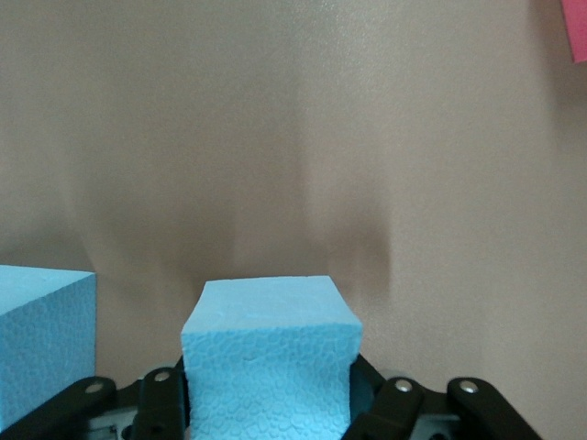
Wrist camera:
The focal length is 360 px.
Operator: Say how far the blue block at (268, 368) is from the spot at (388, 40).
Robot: 14.8 centimetres
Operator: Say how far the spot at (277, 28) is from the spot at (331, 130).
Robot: 5.2 centimetres
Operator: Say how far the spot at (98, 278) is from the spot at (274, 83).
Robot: 12.7 centimetres
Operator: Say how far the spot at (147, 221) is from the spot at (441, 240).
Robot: 14.3 centimetres
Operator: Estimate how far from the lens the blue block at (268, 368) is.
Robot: 11.8 centimetres
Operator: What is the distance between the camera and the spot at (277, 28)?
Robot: 16.0 centimetres
